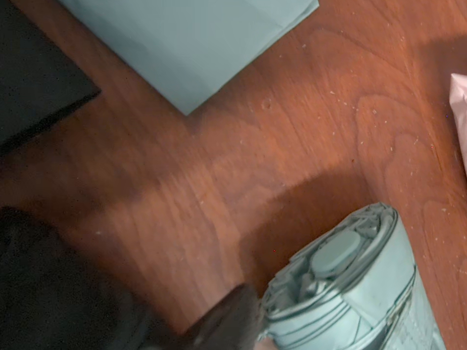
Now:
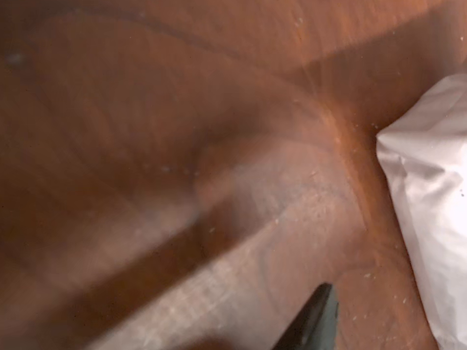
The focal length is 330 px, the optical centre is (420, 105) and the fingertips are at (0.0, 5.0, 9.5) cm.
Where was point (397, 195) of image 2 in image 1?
[462, 129]
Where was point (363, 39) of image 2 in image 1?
[435, 50]
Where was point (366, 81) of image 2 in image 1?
[437, 74]
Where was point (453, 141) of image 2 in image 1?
out of view
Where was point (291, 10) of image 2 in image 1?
[399, 32]
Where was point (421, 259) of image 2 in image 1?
out of view
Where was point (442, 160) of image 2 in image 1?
out of view
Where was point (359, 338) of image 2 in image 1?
[439, 257]
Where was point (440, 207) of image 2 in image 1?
out of view
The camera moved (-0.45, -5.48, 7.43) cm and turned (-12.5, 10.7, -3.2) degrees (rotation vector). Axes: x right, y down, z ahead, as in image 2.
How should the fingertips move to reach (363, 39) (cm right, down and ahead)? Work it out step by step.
In image 1: (435, 50)
Lens distortion: small
Without the rotation = (435, 50) rotated by (12.5, -10.7, 3.2) degrees = (377, -30)
Parallax in y = -30 - 39 = -69 px
Pixels from centre = -30 - 105 = -135 px
Depth = (focal length · move down - pixels from centre · move ahead) / parallax = (330 · (-5.48) - (-135) · 7.43) / (-69) = (-1808.4 - (-1003.05)) / (-69) = -805.35 / (-69) = 11.7 cm
Right of the camera = (x - centre x) · depth / focal length = (363 - 420) · 11.7 / 330 = -2.0 cm
Down from the camera = (y - centre y) · depth / focal length = (39 - 105) · 11.7 / 330 = -2.3 cm
Offset = (right, down, depth) - fingertips = (-2.0, -2.3, 11.7) - (0.0, 5.0, 9.5) = (-2.0, -7.3, 2.2) cm
Would the fingertips close on that exact spot? no
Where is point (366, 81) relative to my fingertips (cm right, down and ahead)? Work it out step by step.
In image 1: (437, 74)
Lens distortion: small
Without the rotation = (437, 74) rotated by (12.5, -10.7, 3.2) degrees = (378, -3)
Parallax in y = -3 - 81 = -84 px
Pixels from centre = -3 - 105 = -108 px
Depth = (focal length · move down - pixels from centre · move ahead) / parallax = (330 · (-5.48) - (-108) · 7.43) / (-84) = (-1808.4 - (-802.44)) / (-84) = -1005.96 / (-84) = 12.0 cm
Right of the camera = (x - centre x) · depth / focal length = (366 - 420) · 12.0 / 330 = -2.0 cm
Down from the camera = (y - centre y) · depth / focal length = (81 - 105) · 12.0 / 330 = -0.9 cm
Offset = (right, down, depth) - fingertips = (-2.0, -0.9, 12.0) - (0.0, 5.0, 9.5) = (-2.0, -5.9, 2.5) cm
Would the fingertips close on that exact spot? no
